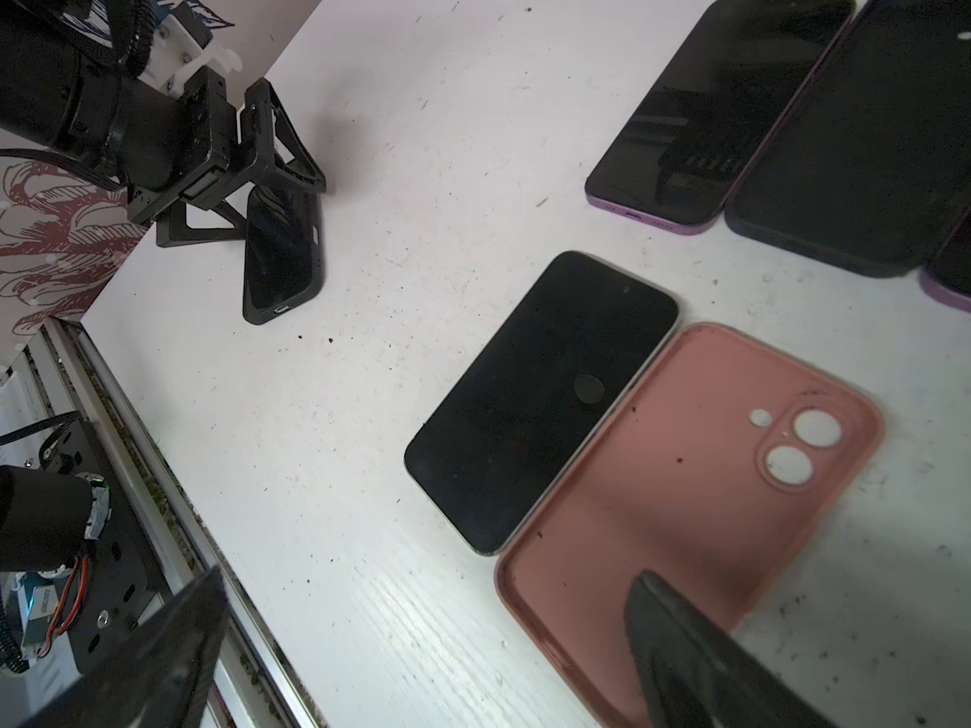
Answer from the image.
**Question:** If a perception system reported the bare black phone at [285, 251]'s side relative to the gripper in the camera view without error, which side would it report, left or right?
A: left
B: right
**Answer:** A

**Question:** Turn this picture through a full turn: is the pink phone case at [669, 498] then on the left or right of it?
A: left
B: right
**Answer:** B

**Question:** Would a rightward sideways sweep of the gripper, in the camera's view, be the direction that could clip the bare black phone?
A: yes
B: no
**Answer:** B

